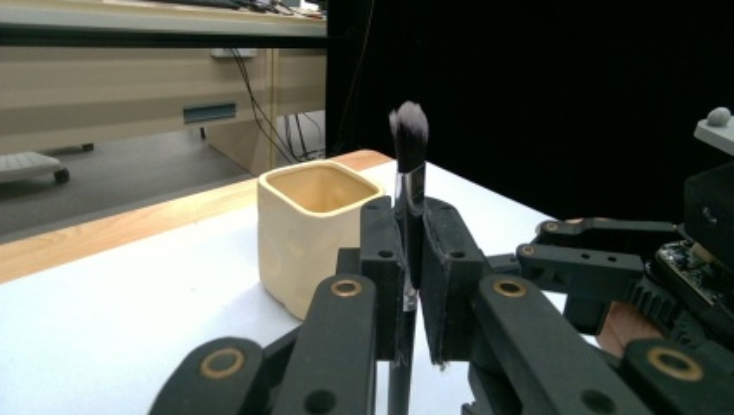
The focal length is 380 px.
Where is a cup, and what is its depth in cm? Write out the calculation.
Pixel: (314, 194)
Endpoints: (259, 275), (343, 165)
Apparent span = sqrt((343 - 259)^2 + (275 - 165)^2) = 138 px
True span ≈ 12.0 cm
Distance = focal length * true span / apparent span = 380 * 12.0 / 138 = 33.0 cm
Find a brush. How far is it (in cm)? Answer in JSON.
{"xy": [409, 123], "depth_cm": 8.7}
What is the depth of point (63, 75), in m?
1.093
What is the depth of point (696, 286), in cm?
13.8
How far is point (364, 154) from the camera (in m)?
0.717
